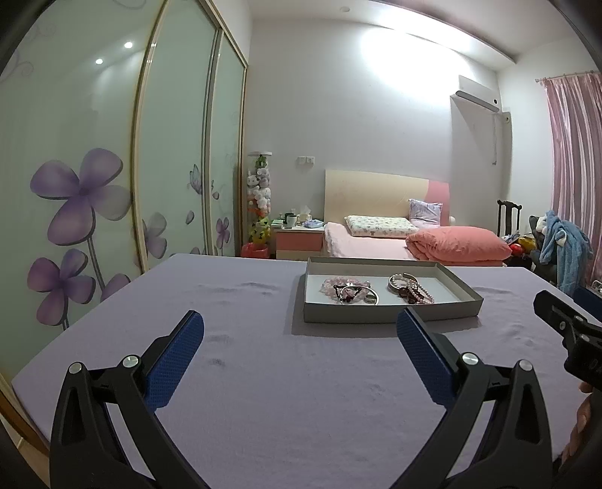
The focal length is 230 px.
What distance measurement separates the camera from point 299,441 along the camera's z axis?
0.147m

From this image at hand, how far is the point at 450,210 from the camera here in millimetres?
2319

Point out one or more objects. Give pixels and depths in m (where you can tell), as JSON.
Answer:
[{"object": "purple-covered table", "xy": [245, 376], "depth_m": 0.221}, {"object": "silver bangle", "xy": [347, 291]}, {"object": "shallow grey tray", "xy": [383, 315], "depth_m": 0.318}]

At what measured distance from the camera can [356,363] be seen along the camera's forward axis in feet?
0.807

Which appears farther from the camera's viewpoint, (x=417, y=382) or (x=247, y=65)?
(x=247, y=65)

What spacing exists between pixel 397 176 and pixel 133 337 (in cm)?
246.6

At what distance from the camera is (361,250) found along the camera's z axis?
1.607 meters

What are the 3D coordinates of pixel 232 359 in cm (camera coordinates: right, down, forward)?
(-8.2, 13.8, 24.5)

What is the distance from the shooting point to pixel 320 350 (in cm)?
27.2

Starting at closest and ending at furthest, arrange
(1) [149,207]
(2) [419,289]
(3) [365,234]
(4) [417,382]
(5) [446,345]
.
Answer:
(5) [446,345], (4) [417,382], (2) [419,289], (1) [149,207], (3) [365,234]

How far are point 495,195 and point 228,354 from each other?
3.428 metres

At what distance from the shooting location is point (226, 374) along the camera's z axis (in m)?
0.221

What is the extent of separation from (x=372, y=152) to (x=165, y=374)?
2.496m

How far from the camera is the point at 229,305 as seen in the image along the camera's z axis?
36.5 centimetres

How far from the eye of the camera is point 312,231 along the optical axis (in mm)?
2087

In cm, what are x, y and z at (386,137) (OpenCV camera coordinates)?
(90.9, -113.5, 215.6)

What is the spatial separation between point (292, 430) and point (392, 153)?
253.3 cm

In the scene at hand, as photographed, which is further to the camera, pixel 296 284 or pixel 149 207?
pixel 149 207
